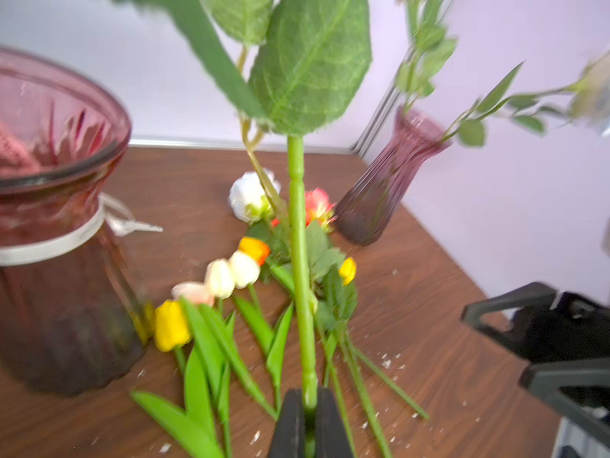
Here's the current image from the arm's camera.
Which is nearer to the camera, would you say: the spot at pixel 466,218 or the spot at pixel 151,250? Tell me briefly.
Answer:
The spot at pixel 151,250, by the look of it.
